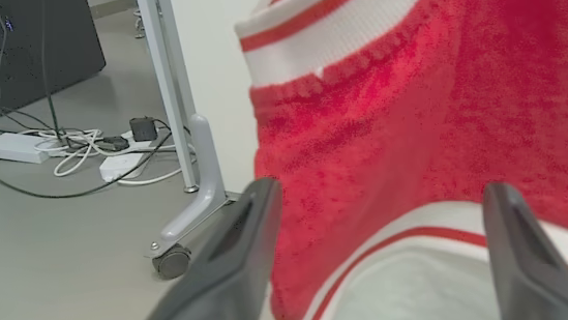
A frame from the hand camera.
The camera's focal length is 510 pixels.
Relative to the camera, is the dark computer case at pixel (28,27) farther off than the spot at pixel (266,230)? yes
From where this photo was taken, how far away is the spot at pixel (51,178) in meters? Looks like 1.42 m.
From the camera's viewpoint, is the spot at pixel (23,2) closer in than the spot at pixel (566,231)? no
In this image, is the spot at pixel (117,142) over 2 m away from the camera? no
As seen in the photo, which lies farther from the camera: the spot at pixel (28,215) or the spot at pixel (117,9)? The spot at pixel (117,9) is the more distant one.
